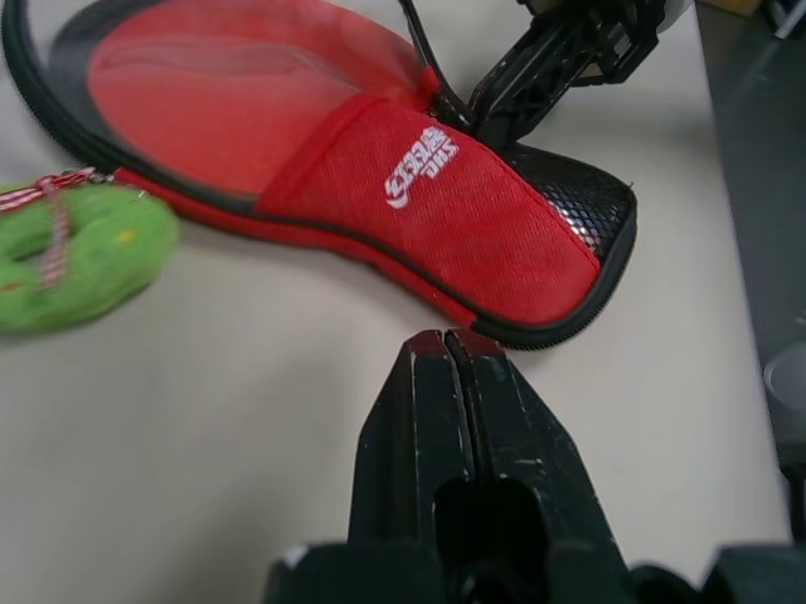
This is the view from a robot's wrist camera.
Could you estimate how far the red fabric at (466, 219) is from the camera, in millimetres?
I'd estimate 179 mm.
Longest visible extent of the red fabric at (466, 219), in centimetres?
About 11.8 cm, I think.
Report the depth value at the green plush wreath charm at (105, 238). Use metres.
Estimated at 0.157 m.
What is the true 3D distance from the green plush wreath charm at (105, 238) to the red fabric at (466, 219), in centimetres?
That's roughly 12.0 cm.
